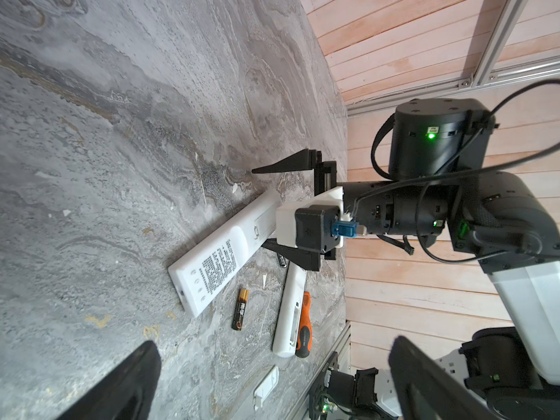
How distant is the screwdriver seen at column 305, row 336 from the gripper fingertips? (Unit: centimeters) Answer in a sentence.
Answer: The distance from the fingertips to the screwdriver seen at column 305, row 336 is 34.1 centimeters.
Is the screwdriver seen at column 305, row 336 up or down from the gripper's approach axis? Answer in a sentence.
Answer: In gripper coordinates, the vertical direction toward the screwdriver seen at column 305, row 336 is down.
